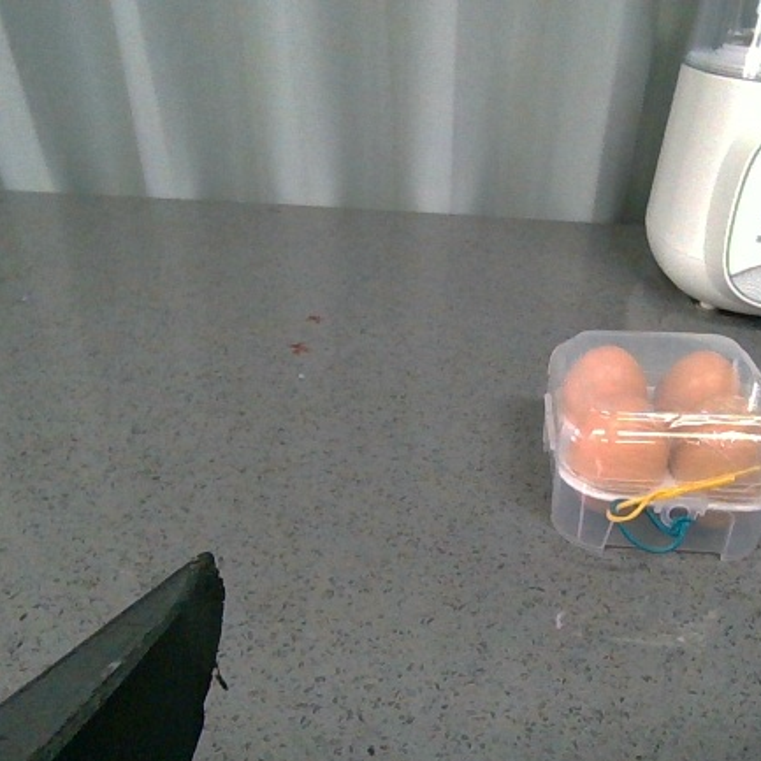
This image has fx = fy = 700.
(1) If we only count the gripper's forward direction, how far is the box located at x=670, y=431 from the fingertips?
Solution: 6.7 in
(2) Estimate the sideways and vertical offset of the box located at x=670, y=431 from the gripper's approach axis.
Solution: right by 3.3 in, down by 2.9 in
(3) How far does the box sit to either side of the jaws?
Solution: right by 3.3 in
